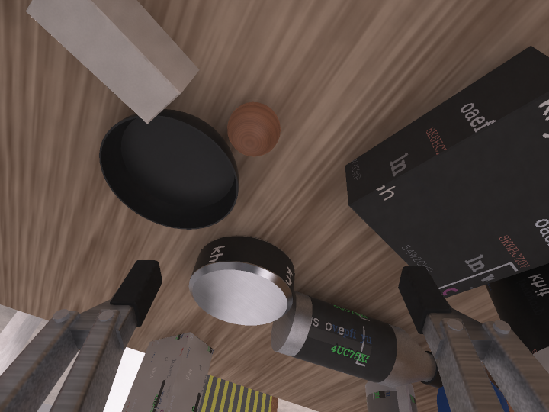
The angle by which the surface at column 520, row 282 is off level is 90 deg.
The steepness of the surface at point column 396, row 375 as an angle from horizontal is 24 deg.
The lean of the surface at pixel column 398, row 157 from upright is 0 deg.
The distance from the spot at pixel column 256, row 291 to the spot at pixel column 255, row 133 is 13.2 centimeters.
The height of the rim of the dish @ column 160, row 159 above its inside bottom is 1.7 centimeters.
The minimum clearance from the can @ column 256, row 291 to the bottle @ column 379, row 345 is 0.4 centimeters.
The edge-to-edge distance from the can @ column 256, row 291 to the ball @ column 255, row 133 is 8.5 centimeters.
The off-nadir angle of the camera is 42 deg.
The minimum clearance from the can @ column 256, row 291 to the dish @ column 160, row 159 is 2.8 centimeters.
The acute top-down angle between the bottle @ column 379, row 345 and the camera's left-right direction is 23 deg.
